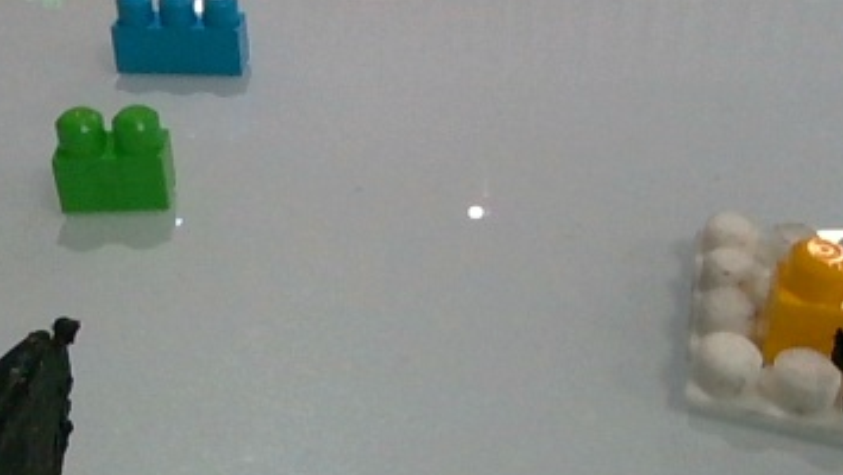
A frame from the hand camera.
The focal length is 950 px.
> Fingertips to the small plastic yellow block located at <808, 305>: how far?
About 14.6 inches.
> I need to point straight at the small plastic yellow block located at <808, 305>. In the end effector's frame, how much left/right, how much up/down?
Right 7.6 inches; down 8.2 inches.
